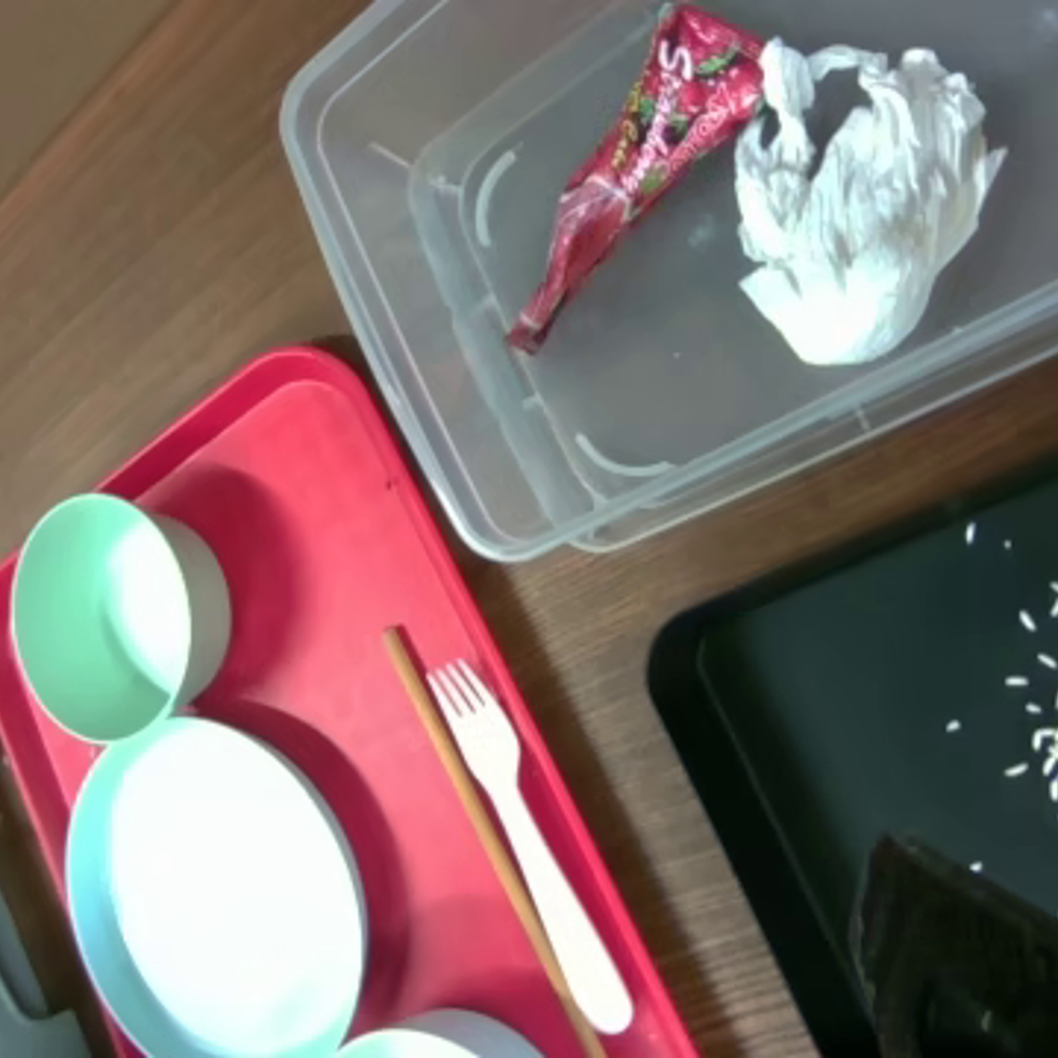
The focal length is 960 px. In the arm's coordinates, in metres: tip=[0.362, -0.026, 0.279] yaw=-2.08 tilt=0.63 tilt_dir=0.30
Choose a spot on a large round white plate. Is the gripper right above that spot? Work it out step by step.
Large round white plate: pixel (213, 880)
Where the gripper would land: (769, 619)
Offset right in the image ~ -0.262 m
Offset up in the image ~ -0.146 m
Image right, in the arm's axes = (cos(yaw), sin(yaw)) = (cos(-2.08), sin(-2.08)) = (-0.487, -0.873)
Image up, in the arm's axes = (-sin(yaw), cos(yaw)) = (0.873, -0.487)
Move = offset right * image right + offset up * image up = -0.262 * (-0.487, -0.873) + (-0.146) * (0.873, -0.487) = (0.000, 0.300) m
New position = tip + move = (0.362, -0.026) + (0.000, 0.300) = (0.362, 0.274) m
Distance to move = sqrt(0.000**2 + 0.300**2) = 0.300 m
Lined up (within 0.02 m)? 0.300 >= 0.02, so no
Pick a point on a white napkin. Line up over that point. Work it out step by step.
White napkin: pixel (853, 233)
Where the gripper would land: (769, 619)
Offset right in the image ~ 0.029 m
Offset up in the image ~ 0.126 m
Image right, in the arm's axes = (cos(yaw), sin(yaw)) = (cos(-2.08), sin(-2.08)) = (-0.487, -0.873)
Image up, in the arm's axes = (-sin(yaw), cos(yaw)) = (0.873, -0.487)
Move = offset right * image right + offset up * image up = 0.029 * (-0.487, -0.873) + 0.126 * (0.873, -0.487) = (0.096, -0.087) m
New position = tip + move = (0.362, -0.026) + (0.096, -0.087) = (0.458, -0.113) m
Distance to move = sqrt(0.096**2 + (-0.087)**2) = 0.130 m
Already lined up (within 0.02 m)? 0.130 >= 0.02, so no
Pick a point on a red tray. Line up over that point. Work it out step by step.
Red tray: pixel (277, 474)
Where the gripper would land: (769, 619)
Offset right in the image ~ -0.221 m
Offset up in the image ~ 0.058 m
Image right, in the arm's axes = (cos(yaw), sin(yaw)) = (cos(-2.08), sin(-2.08)) = (-0.487, -0.873)
Image up, in the arm's axes = (-sin(yaw), cos(yaw)) = (0.873, -0.487)
Move = offset right * image right + offset up * image up = -0.221 * (-0.487, -0.873) + 0.058 * (0.873, -0.487) = (0.158, 0.165) m
New position = tip + move = (0.362, -0.026) + (0.158, 0.165) = (0.520, 0.139) m
Distance to move = sqrt(0.158**2 + 0.165**2) = 0.228 m
Already lined up (within 0.02 m)? 0.228 >= 0.02, so no
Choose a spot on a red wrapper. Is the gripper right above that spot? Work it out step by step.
Red wrapper: pixel (695, 92)
Where the gripper would land: (769, 619)
Offset right in the image ~ -0.023 m
Offset up in the image ~ 0.190 m
Image right, in the arm's axes = (cos(yaw), sin(yaw)) = (cos(-2.08), sin(-2.08)) = (-0.487, -0.873)
Image up, in the arm's axes = (-sin(yaw), cos(yaw)) = (0.873, -0.487)
Move = offset right * image right + offset up * image up = -0.023 * (-0.487, -0.873) + 0.190 * (0.873, -0.487) = (0.177, -0.072) m
New position = tip + move = (0.362, -0.026) + (0.177, -0.072) = (0.539, -0.098) m
Distance to move = sqrt(0.177**2 + (-0.072)**2) = 0.191 m
Lined up (within 0.02 m)? 0.191 >= 0.02, so no
